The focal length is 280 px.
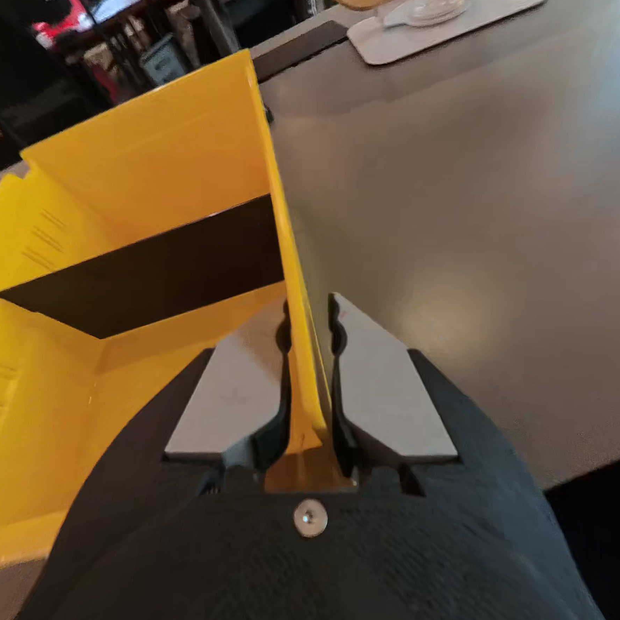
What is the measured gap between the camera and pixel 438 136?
276 millimetres

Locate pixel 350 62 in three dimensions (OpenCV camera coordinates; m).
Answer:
(0.057, -0.347, 0.412)

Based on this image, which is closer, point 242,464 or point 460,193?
point 242,464

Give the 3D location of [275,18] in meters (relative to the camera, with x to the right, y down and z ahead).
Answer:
(-0.183, -1.551, 1.581)

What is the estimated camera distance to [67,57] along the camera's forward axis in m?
1.56

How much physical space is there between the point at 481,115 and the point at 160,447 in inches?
14.18

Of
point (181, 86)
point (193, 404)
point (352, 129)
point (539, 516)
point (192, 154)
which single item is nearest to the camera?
point (539, 516)

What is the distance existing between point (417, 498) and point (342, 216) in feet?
0.77

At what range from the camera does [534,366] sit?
152mm

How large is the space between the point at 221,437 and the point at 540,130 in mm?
333

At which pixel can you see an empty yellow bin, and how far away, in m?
(151, 166), 0.264 m

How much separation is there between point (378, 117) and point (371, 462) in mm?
360

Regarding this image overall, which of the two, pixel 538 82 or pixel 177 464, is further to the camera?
pixel 538 82

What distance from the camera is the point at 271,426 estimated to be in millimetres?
69

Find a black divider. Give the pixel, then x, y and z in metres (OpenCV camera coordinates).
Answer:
[159, 272], at (-0.105, -0.025, 0.199)

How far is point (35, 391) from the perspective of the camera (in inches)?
7.34

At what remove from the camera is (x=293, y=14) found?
160.6cm

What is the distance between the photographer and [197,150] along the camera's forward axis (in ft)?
0.86

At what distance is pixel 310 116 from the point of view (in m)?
0.36
